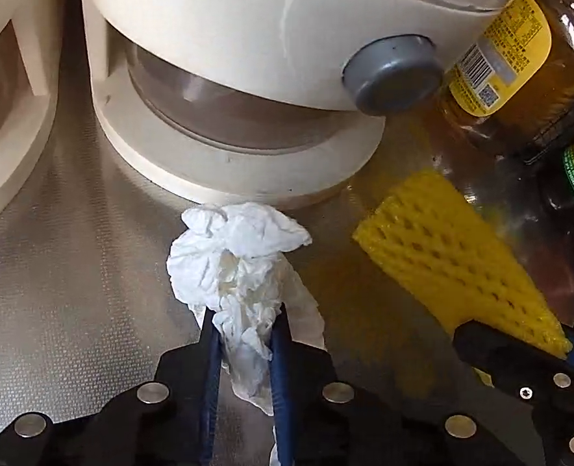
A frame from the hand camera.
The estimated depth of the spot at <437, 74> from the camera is 3.6 inches.
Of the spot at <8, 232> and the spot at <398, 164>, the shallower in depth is the spot at <8, 232>.
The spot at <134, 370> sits 5.3 inches from the camera.
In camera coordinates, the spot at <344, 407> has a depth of 2.9 inches.
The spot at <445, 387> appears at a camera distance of 6.7 inches.
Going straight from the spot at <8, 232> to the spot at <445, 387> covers 8.2 inches.
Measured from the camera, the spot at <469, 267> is 5.5 inches away.
